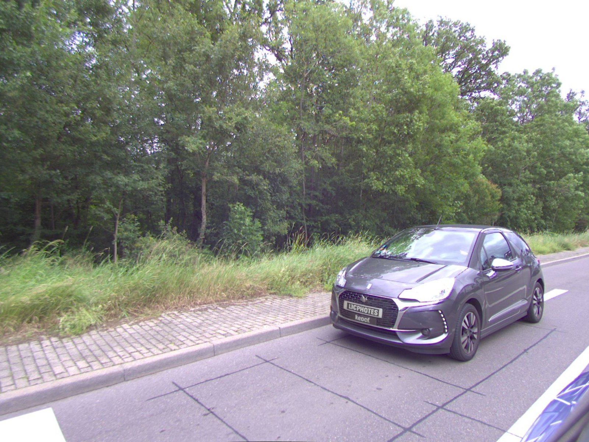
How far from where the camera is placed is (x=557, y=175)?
32.9m

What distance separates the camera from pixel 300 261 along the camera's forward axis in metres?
7.67

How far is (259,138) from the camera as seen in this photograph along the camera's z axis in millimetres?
11831

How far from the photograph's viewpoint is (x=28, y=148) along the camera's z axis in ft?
26.2

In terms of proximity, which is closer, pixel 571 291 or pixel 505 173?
pixel 571 291

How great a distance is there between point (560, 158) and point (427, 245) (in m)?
34.4

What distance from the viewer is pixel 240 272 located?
665 cm

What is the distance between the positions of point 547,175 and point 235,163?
102 feet

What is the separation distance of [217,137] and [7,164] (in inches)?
210

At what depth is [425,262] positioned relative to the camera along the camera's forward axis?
4.45 metres

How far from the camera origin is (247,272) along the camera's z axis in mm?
6564

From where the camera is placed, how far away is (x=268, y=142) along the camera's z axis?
11.6 m

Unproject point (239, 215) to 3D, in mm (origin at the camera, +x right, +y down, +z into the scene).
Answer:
(-1812, -170, 11781)

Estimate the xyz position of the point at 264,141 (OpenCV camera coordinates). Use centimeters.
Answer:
(-102, -249, 1190)

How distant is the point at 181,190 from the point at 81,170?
17.3 ft

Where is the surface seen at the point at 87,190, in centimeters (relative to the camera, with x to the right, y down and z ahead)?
(-602, -86, 1024)

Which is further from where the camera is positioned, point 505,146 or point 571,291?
point 505,146

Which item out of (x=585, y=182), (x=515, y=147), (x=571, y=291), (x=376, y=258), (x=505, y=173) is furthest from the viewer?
(x=585, y=182)

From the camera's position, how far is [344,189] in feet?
68.6

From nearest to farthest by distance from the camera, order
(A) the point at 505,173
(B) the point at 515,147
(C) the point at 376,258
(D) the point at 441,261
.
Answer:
(D) the point at 441,261
(C) the point at 376,258
(B) the point at 515,147
(A) the point at 505,173

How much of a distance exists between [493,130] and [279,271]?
30.3 m

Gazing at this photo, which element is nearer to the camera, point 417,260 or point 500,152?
point 417,260

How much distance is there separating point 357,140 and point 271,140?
6.53m
